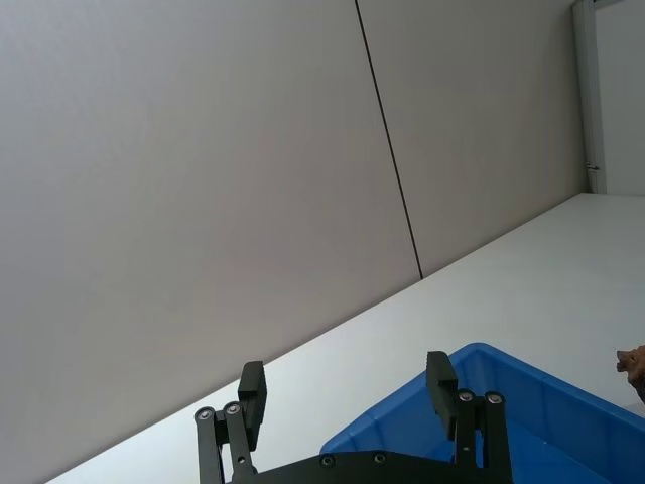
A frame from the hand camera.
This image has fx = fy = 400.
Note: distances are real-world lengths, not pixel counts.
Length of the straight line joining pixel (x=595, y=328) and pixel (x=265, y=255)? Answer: 0.40 m
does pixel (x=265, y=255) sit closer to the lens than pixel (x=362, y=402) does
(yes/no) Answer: No
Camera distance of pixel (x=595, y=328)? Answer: 0.44 m
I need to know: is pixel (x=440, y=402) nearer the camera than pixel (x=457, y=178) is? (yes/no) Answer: Yes
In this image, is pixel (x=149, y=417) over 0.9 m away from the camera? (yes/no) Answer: No
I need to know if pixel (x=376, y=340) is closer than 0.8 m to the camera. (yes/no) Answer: Yes
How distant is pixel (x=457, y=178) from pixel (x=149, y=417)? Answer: 0.57 m
